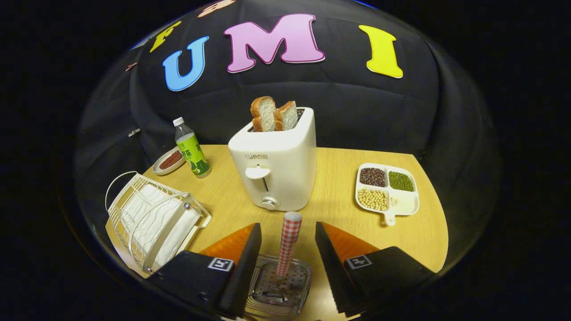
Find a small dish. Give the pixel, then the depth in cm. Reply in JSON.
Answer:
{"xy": [168, 160], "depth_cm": 47.6}

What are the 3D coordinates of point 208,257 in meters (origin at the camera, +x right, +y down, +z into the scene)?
(-0.052, 0.067, 0.065)

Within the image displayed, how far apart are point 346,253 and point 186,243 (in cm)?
29.4

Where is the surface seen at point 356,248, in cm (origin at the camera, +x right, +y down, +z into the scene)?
(4.9, 6.9, 8.3)

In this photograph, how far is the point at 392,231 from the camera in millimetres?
192

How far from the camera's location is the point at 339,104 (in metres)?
0.443

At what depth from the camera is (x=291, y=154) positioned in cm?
19.2

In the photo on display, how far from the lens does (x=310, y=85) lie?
1.362 feet

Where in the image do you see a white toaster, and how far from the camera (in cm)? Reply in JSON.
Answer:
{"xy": [277, 165], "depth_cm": 19.6}

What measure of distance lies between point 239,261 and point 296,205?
0.626ft

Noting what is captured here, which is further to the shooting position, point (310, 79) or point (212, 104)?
point (212, 104)

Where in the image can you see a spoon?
(288,244)

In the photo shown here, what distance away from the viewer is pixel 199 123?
586 millimetres

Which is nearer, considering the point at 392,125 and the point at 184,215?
the point at 184,215

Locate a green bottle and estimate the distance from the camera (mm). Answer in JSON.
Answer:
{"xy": [190, 149], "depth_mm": 334}

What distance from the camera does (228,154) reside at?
48.1cm

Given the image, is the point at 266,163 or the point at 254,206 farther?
the point at 254,206

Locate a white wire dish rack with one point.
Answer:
(133,196)

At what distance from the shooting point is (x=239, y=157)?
203 mm

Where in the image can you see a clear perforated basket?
[304, 277]

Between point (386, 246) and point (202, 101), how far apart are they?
80.5 cm

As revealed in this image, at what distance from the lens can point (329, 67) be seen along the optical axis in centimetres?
35.8

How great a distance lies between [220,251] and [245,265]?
1.00 inches
